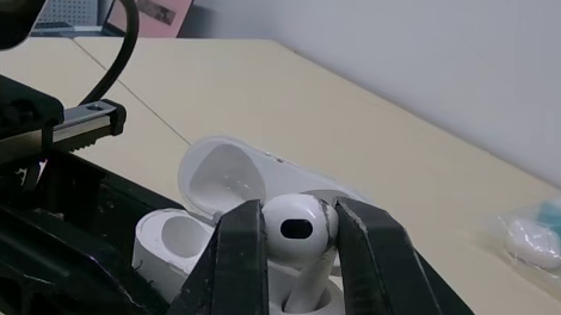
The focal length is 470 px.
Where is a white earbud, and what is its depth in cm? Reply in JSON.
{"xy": [299, 228], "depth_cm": 9.2}
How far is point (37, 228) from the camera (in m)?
0.106
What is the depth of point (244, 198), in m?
0.134
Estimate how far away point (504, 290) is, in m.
0.374
